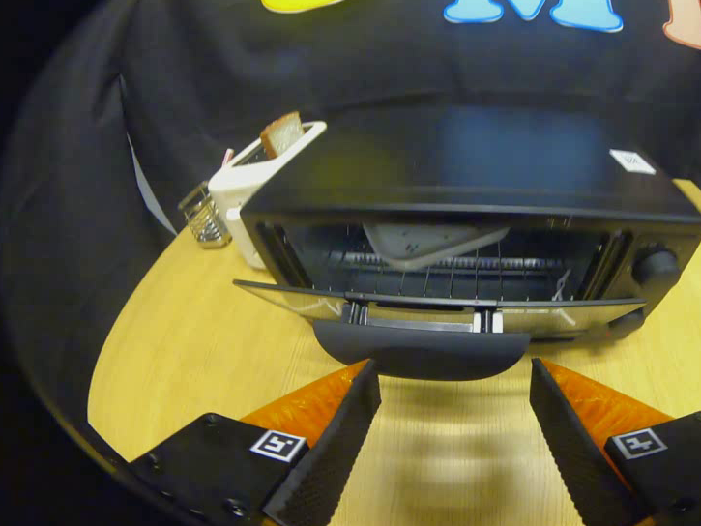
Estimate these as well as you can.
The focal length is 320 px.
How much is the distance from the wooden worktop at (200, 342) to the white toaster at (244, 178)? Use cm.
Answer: 23.3 centimeters
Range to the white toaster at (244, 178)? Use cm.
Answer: 33.5 centimeters
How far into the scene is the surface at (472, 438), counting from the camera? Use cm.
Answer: 21.3 centimeters
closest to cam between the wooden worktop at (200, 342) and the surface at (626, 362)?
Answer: the surface at (626, 362)
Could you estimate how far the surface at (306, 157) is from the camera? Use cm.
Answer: 27.9 centimeters
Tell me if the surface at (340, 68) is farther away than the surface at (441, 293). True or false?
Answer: true
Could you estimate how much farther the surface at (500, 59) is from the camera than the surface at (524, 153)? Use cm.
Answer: 25.2 centimeters
